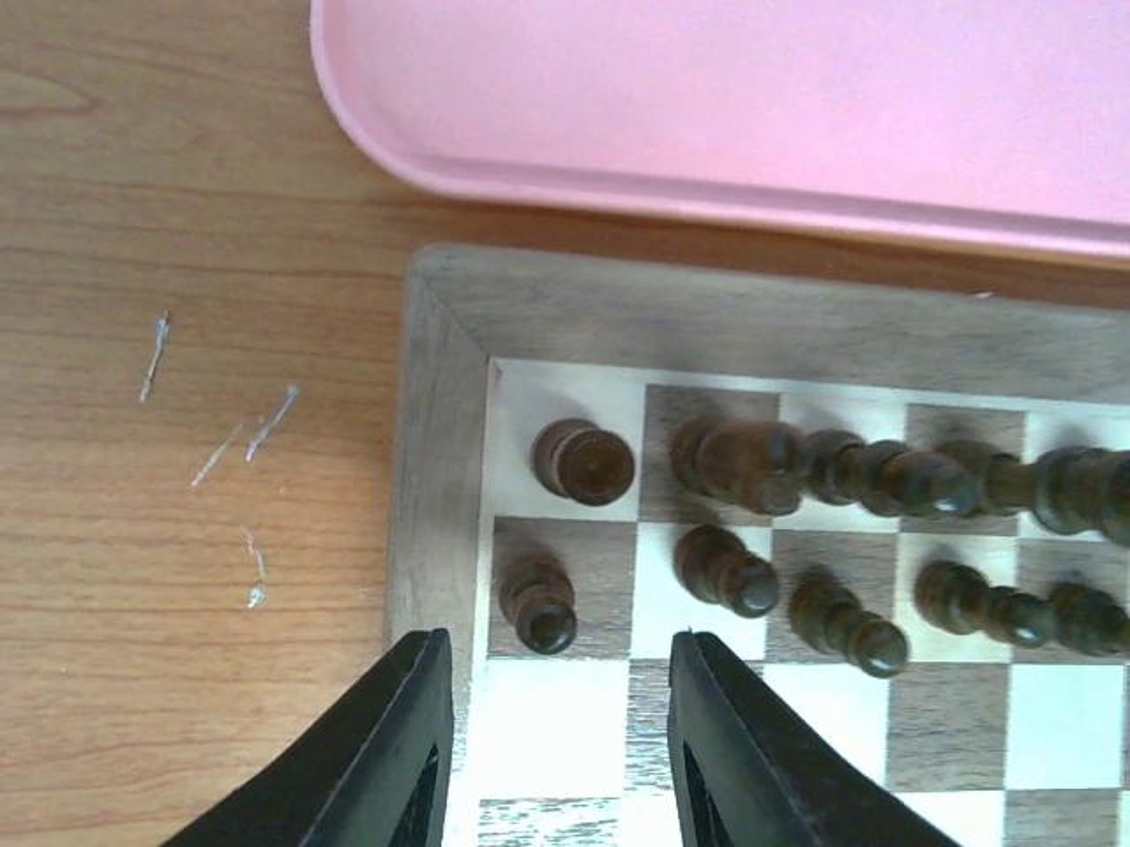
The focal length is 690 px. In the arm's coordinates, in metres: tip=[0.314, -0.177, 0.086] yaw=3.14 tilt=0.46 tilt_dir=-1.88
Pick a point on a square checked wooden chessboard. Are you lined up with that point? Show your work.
Square checked wooden chessboard: at (998, 740)
Going straight down, the gripper lands at: (542, 626)
Offset right in the image ≈ 0.110 m
Offset up in the image ≈ -0.039 m
Image right, in the arm's axes = (cos(yaw), sin(yaw)) = (cos(3.14), sin(3.14)) = (-1.000, 0.002)
Image up, in the arm's axes = (-sin(yaw), cos(yaw)) = (-0.002, -1.000)
Move = offset right × image right + offset up × image up = 0.110 × (-1.000, 0.002) + (-0.039) × (-0.002, -1.000) = (-0.110, 0.039) m
Goal = tip + move = (0.314, -0.177) + (-0.110, 0.039) = (0.204, -0.138) m
Length of the move = √((-0.110)² + 0.039²) = 0.117 m
Lined up (within 0.02 m)? 0.117 ≥ 0.02, so no
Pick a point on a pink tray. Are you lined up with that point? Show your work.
Pink tray: at (956, 119)
Going straight down, the gripper lands at: (542, 626)
Offset right in the image ≈ 0.116 m
Offset up in the image ≈ 0.116 m
Image right, in the arm's axes = (cos(yaw), sin(yaw)) = (cos(3.14), sin(3.14)) = (-1.000, 0.002)
Image up, in the arm's axes = (-sin(yaw), cos(yaw)) = (-0.002, -1.000)
Move = offset right × image right + offset up × image up = 0.116 × (-1.000, 0.002) + 0.116 × (-0.002, -1.000) = (-0.116, -0.116) m
Goal = tip + move = (0.314, -0.177) + (-0.116, -0.116) = (0.198, -0.293) m
Length of the move = √((-0.116)² + (-0.116)²) = 0.164 m
Lined up (within 0.02 m)? 0.164 ≥ 0.02, so no
